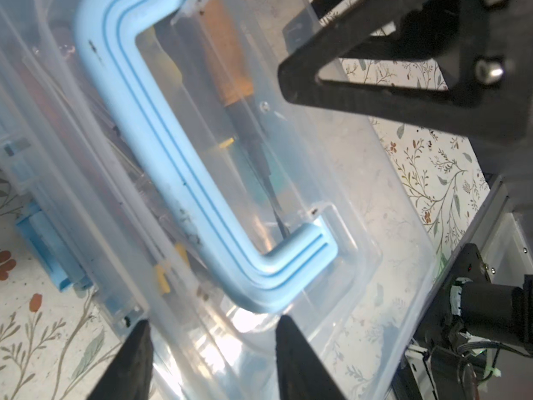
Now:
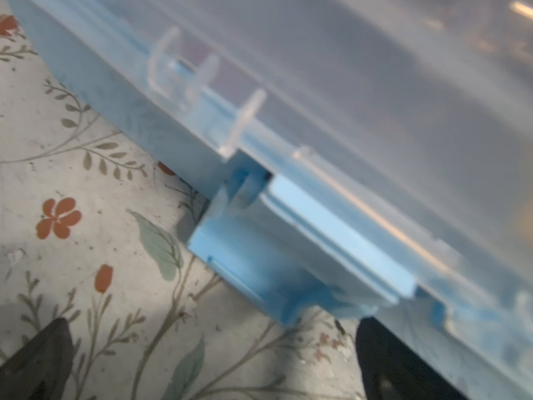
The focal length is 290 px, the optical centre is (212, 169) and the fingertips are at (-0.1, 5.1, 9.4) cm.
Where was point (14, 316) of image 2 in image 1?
out of view
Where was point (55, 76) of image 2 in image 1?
out of view
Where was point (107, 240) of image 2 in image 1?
[37, 277]
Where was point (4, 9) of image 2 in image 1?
out of view
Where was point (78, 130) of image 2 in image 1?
[9, 198]
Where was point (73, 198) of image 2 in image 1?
[9, 250]
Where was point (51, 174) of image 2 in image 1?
out of view
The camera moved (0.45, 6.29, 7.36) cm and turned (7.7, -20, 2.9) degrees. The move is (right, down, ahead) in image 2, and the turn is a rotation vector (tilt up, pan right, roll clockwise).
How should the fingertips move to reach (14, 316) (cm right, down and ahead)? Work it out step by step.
Match in image 1: out of view, so can't triangulate
Depth ≈ 10.4 cm
Right of the camera ≈ -7.2 cm
Down from the camera ≈ 4.9 cm
From the fingertips = (right, down, depth) − fingertips = (-7.2, 4.9, 10.4) − (-0.1, 5.1, 9.4) = (-7.1, -0.2, 1.0) cm
Between the fingers? no
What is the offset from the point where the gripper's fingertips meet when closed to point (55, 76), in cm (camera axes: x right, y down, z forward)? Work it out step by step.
Match in image 1: out of view, so can't triangulate
Depth ≈ 13.0 cm
Right of the camera ≈ -7.1 cm
Down from the camera ≈ -3.9 cm
From the fingertips = (right, down, depth) − fingertips = (-7.1, -3.9, 13.0) − (-0.1, 5.1, 9.4) = (-7.0, -9.0, 3.6) cm
Between the fingers? no
